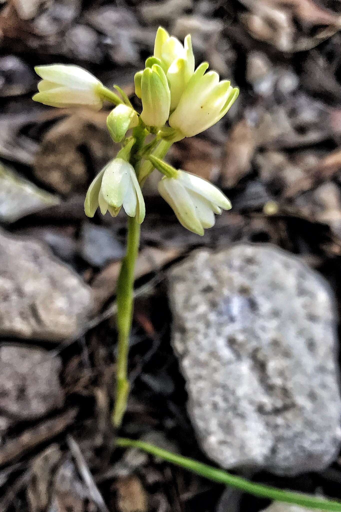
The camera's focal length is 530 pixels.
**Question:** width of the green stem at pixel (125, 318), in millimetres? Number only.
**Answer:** 4

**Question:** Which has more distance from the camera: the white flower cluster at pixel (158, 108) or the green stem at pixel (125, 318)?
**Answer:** green stem

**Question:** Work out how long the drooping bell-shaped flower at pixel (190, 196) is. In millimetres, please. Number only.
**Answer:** 19

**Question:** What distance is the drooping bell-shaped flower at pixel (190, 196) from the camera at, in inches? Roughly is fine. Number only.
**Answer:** 5

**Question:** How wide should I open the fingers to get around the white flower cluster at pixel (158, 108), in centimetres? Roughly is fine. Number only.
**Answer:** 4

